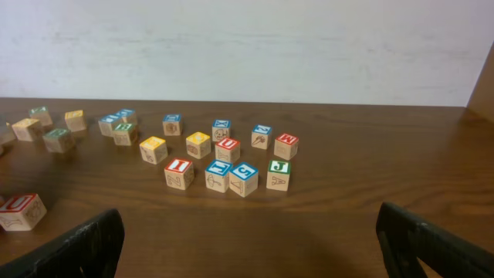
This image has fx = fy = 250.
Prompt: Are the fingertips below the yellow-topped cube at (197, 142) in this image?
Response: Yes.

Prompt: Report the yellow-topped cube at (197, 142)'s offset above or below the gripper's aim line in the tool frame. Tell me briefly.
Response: It's 10.1 cm down.

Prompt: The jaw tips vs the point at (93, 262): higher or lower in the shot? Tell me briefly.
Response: The jaw tips are higher in the shot.

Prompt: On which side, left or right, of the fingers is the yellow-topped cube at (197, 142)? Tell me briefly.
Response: Left, that's it.

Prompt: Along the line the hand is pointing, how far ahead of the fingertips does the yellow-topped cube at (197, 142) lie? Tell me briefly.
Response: Roughly 28.8 cm ahead of the tips.

